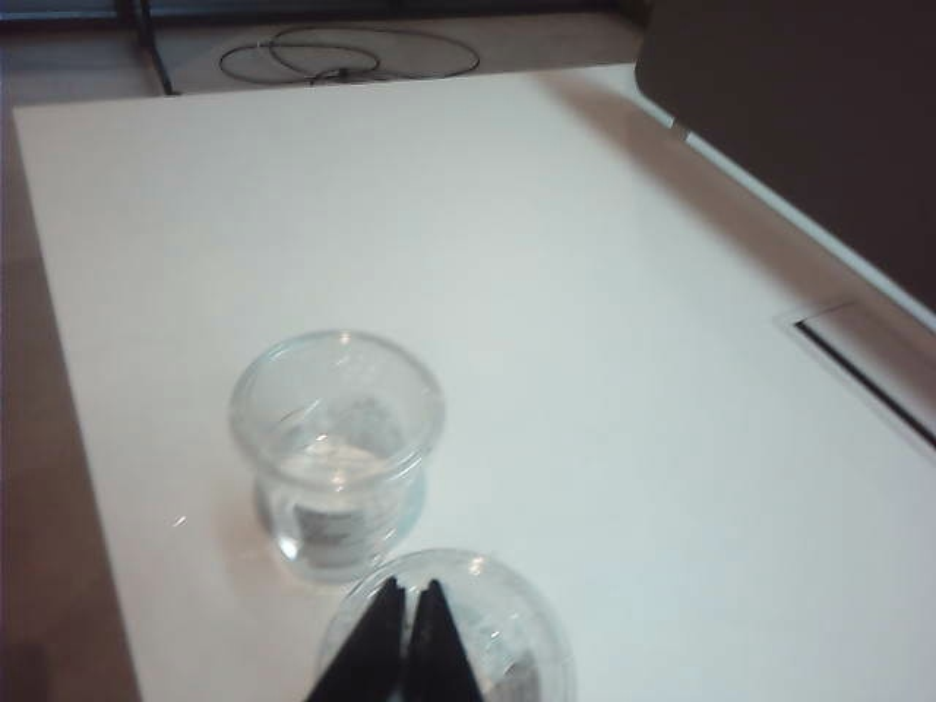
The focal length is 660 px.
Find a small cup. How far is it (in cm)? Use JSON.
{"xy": [337, 413], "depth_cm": 30.0}
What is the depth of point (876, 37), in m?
0.59
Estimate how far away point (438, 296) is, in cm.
55.5
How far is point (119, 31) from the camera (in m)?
2.37
